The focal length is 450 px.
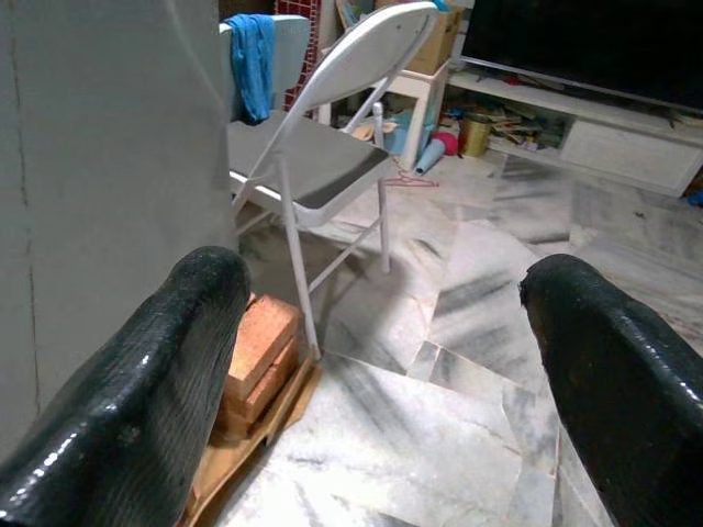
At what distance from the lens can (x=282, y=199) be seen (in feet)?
2.752

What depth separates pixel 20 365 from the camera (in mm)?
380

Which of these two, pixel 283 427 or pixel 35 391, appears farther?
pixel 283 427

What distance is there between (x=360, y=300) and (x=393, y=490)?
0.524 m

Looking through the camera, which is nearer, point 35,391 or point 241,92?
point 35,391

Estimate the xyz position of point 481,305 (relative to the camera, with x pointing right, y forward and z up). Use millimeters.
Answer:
(385, 1315, -140)

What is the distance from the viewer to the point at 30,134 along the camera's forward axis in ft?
1.097

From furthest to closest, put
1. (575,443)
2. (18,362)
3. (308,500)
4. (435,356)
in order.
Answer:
(435,356)
(308,500)
(18,362)
(575,443)

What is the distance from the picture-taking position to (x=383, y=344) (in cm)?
114.5

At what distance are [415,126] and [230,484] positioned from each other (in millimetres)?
1506

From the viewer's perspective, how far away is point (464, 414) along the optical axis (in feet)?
3.326

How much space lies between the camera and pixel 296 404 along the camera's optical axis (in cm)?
98.0

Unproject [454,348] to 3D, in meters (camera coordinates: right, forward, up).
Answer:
(0.269, 1.167, -0.237)

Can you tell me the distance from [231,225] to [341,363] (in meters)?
0.489

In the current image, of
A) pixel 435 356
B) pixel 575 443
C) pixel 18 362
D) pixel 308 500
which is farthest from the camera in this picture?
pixel 435 356

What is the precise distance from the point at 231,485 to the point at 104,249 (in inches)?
23.04

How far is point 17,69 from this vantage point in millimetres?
311

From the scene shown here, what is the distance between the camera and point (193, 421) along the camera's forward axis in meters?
0.072

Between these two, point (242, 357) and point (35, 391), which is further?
point (242, 357)

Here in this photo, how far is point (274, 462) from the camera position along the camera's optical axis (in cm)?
87.5

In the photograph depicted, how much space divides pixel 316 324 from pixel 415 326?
270 mm

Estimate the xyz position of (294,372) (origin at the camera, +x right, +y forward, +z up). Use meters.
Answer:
(-0.129, 0.998, -0.257)

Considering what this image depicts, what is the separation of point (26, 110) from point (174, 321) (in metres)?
0.357
